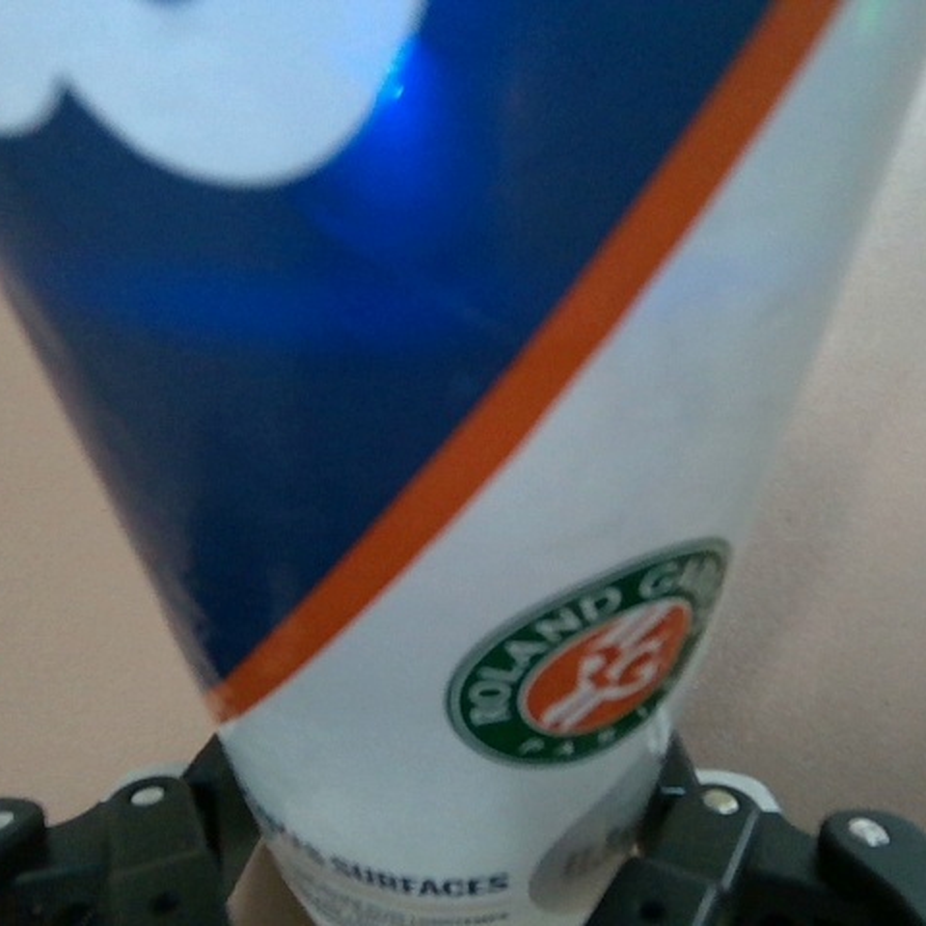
Query: How far is the can from the tool's pointing line, up or down, in the wrist camera image? Roughly is fine.
Result: Up: 3 inches
